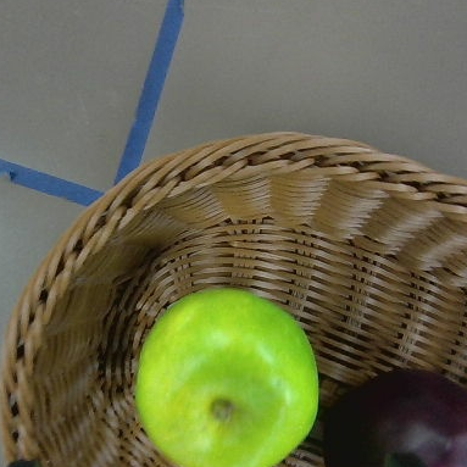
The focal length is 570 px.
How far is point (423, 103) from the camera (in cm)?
30.2
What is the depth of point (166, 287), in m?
0.296
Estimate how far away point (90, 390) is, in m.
0.295
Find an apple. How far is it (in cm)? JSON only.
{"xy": [228, 378], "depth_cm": 22.8}
